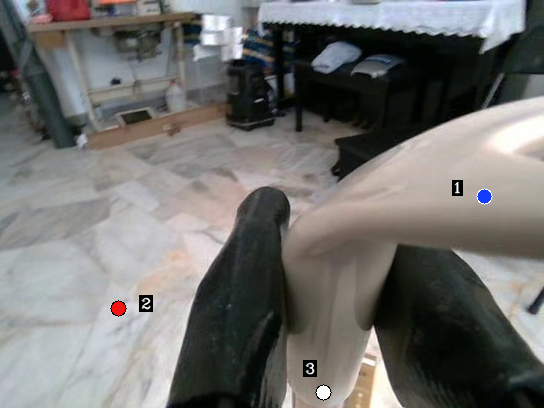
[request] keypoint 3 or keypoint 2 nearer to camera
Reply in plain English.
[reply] Looking at keypoint 3 and keypoint 2, the camera sits closer to keypoint 3.
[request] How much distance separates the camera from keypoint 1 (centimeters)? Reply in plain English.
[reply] The photo places keypoint 1 at a depth of 6.2 centimetres.
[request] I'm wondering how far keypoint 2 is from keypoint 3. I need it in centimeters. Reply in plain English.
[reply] Measured point to point, keypoint 3 and keypoint 2 are 110.2 centimetres apart.
